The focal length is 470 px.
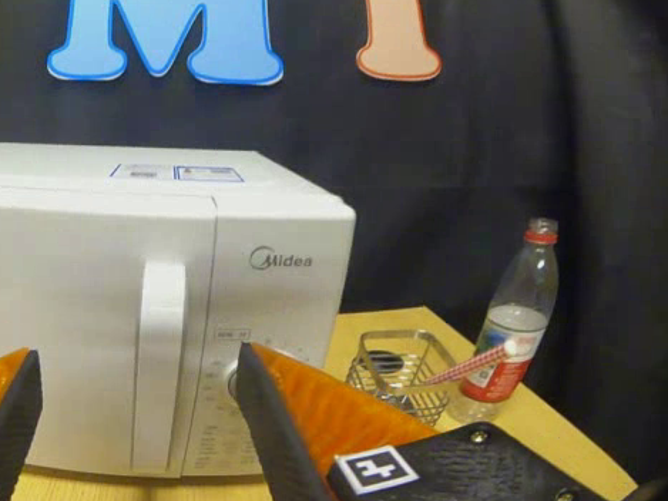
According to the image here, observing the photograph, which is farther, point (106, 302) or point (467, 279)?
point (467, 279)

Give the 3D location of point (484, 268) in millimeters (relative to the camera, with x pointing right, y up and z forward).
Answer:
(281, -46, 828)

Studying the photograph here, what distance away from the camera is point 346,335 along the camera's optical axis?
0.574 meters

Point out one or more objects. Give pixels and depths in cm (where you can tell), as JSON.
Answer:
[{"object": "wire basket", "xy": [402, 369]}, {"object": "white microwave", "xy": [12, 296], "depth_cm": 18.8}, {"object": "control panel", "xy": [274, 312], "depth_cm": 23.6}, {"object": "plastic bottle", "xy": [513, 323], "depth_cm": 37.7}]

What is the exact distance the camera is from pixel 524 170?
80.7 centimetres

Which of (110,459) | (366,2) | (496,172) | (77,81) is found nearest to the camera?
(110,459)

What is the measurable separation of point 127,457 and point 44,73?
22.04 inches

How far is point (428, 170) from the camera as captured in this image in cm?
74.0

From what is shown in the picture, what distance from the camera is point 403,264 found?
2.486 feet

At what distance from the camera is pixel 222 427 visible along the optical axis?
0.260 meters

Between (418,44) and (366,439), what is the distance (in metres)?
0.739

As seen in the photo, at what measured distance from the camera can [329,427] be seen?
111 millimetres

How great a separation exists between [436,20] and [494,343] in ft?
1.994

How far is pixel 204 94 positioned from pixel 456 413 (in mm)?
545

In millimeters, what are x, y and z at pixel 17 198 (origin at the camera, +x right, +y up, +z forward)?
(-142, 24, 175)

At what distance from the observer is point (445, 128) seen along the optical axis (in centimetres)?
74.1

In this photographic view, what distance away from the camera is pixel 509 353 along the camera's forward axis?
293 millimetres

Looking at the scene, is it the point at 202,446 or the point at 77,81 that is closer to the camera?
the point at 202,446
